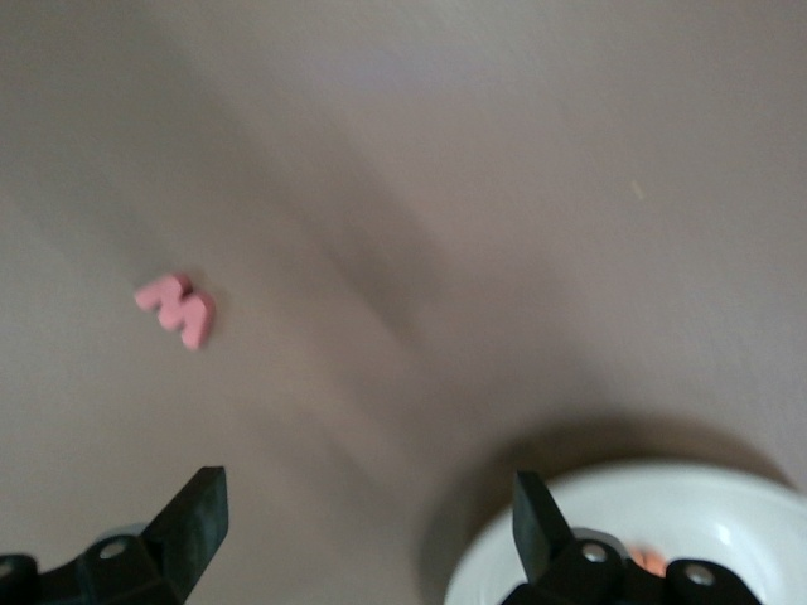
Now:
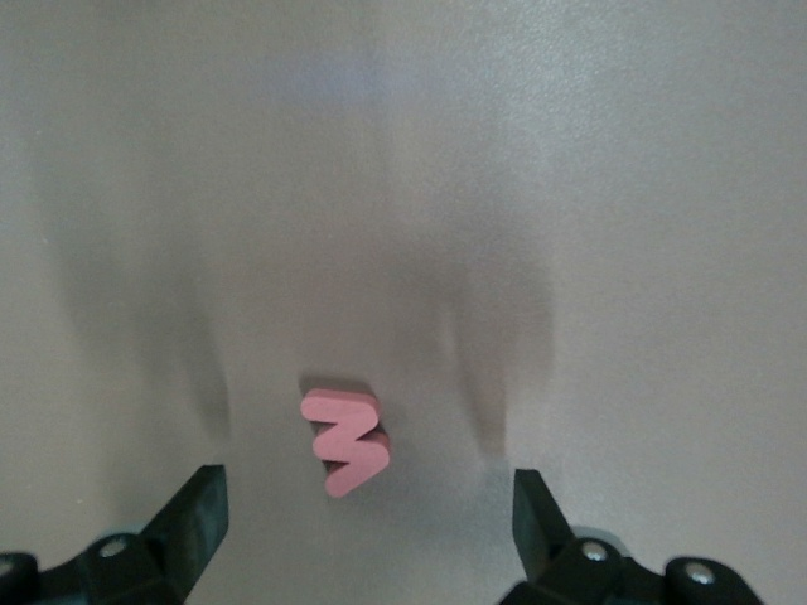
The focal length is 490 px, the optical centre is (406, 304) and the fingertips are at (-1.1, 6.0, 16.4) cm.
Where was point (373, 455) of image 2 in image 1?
[196, 309]
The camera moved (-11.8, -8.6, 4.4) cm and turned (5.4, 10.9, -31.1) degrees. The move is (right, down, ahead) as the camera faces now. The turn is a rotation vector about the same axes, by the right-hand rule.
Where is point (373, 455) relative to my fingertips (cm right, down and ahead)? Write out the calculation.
Same point in image 1: (196, 309)
Lens distortion: small
With the camera's turn undone = (196, 309) rotated by (-5.4, -10.9, 31.1) degrees = (100, 209)
Parallax in x = 100 - 373 = -273 px
Pixels from centre = 100 - 406 = -306 px
Depth = (focal length * move right - pixels from centre * move ahead) / parallax = (490 * (-11.8) - (-306) * 4.4) / (-273) = (-5782 - (-1346.4)) / (-273) = -4435.6 / (-273) = 16.2 cm
Right of the camera = (x - centre x) * depth / focal length = (373 - 406) * 16.2 / 490 = -1.1 cm
Down from the camera = (y - centre y) * depth / focal length = (455 - 304) * 16.2 / 490 = 5.0 cm
From the fingertips = (right, down, depth) - fingertips = (-1.1, 5.0, 16.2) - (-1.1, 6.0, 16.4) = (0.0, -1.0, -0.2) cm
Is that point where the fingertips would close? yes
